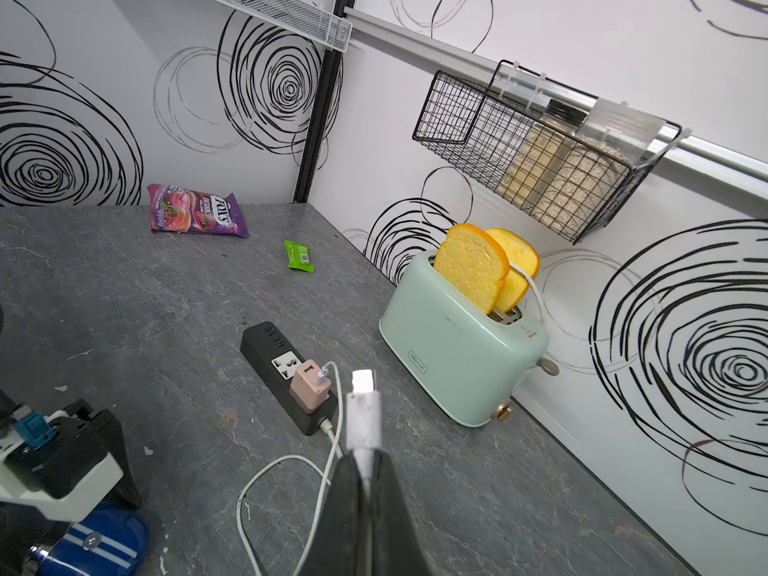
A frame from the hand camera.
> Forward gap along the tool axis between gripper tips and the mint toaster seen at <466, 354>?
Approximately 11.5 inches
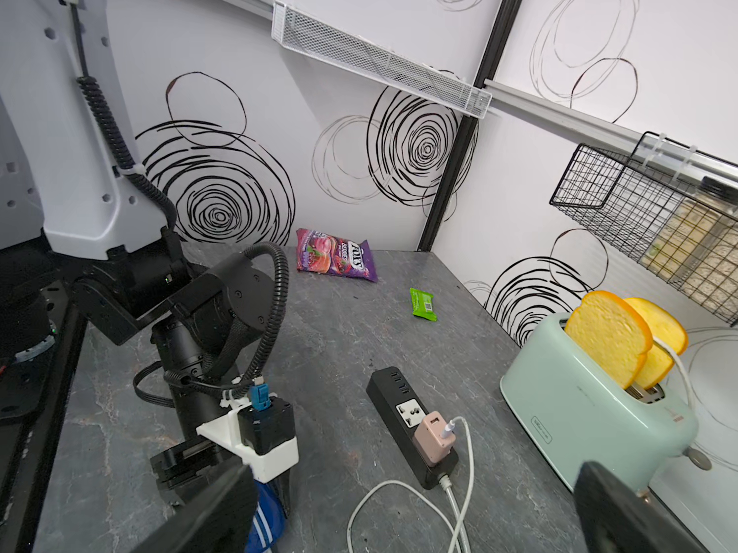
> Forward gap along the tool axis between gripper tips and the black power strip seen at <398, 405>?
Approximately 10.9 inches
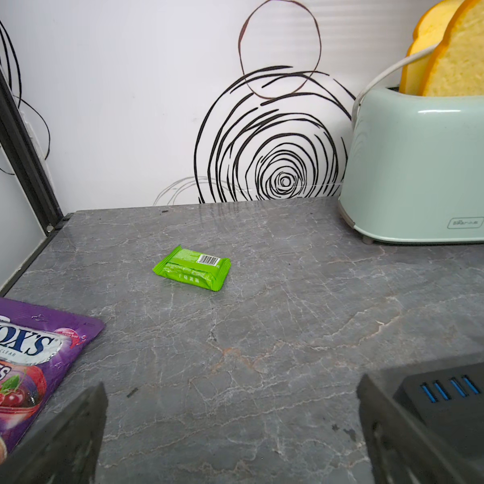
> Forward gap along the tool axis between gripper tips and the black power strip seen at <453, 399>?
Approximately 2.1 inches
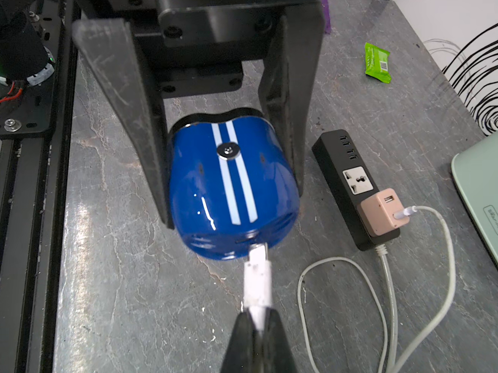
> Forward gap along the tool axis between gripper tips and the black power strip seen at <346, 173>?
Approximately 9.9 inches
